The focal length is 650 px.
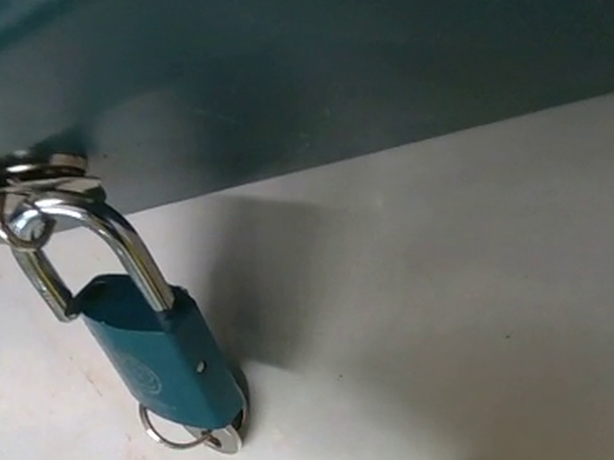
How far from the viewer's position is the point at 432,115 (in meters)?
0.084

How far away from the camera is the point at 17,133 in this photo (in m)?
0.065

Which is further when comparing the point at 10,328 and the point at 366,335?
the point at 10,328

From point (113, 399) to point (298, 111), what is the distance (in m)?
0.096

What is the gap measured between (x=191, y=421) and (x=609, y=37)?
0.083 m

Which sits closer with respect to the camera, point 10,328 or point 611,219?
point 611,219

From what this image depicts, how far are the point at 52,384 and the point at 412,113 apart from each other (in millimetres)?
119

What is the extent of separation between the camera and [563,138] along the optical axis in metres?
0.089

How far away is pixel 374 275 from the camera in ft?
0.345

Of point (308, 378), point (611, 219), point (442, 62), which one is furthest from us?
point (308, 378)

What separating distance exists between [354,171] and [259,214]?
21 millimetres

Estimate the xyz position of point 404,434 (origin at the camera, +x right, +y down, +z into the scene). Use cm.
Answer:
(1.5, 3.2, 10.3)

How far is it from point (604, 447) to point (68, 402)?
0.387 feet

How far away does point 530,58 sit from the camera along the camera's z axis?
0.067 meters

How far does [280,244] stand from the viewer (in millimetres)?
115

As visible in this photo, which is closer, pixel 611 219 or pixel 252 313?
pixel 611 219

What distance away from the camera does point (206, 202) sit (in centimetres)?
12.5

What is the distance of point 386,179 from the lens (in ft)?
0.339

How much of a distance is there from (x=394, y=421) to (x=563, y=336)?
1.16 inches

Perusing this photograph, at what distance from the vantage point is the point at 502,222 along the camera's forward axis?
9.4 centimetres

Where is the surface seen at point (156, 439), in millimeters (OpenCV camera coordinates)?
(-32, 45, 134)

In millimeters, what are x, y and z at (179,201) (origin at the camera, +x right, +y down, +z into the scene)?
(-24, -5, 123)

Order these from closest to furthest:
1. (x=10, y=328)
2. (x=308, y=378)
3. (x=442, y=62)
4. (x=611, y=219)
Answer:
1. (x=442, y=62)
2. (x=611, y=219)
3. (x=308, y=378)
4. (x=10, y=328)
